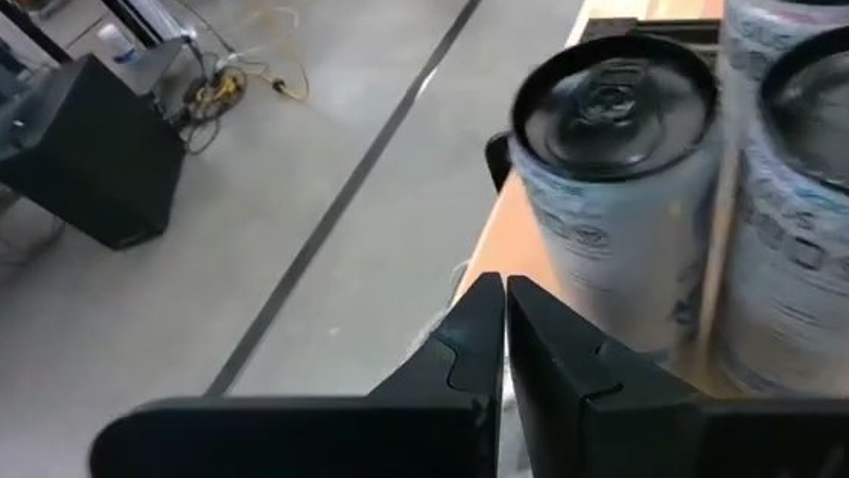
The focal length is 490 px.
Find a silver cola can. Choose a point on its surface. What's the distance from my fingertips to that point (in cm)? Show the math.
Where the fingertips would meet: pixel (505, 294), depth ≈ 11.0 cm
Silver cola can: pixel (615, 151), depth ≈ 12.1 cm
Forward = object depth − fingertip depth = 12.1 − 11.0 = 1.1 cm
Right of the fingertips ≈ 2.8 cm
Down from the fingertips ≈ -3.3 cm
Total distance = √(forward² + right² + down²) = √(1.1² + 2.8² + (-3.3)²) = 4.5 cm
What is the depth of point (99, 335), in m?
1.795
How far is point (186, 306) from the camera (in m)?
1.751
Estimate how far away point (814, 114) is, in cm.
10.7
